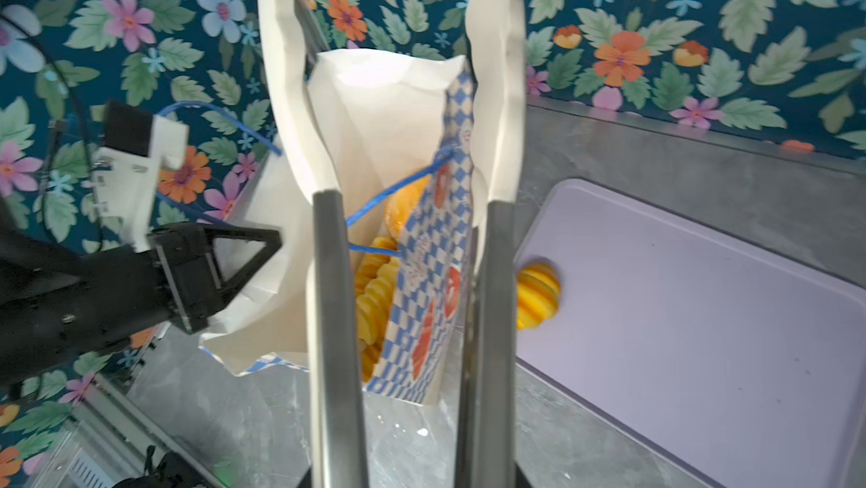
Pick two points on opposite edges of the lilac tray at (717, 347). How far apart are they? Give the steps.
Real size ≈ 27.3 cm
Opposite edges: (652, 449), (734, 238)
Size in pixels = √((734 - 652)² + (449 - 238)²) = 226 px
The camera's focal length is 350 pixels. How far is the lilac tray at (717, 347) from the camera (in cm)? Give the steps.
Distance from the camera = focal length × real size / size in pixels = 350 × 27.3 / 226 = 42.3 cm
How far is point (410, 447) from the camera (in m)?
0.47
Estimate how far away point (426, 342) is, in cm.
31.4
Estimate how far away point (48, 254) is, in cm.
18.7
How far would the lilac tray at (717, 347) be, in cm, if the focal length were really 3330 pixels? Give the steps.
Distance from the camera = focal length × real size / size in pixels = 3330 × 27.3 / 226 = 402.3 cm
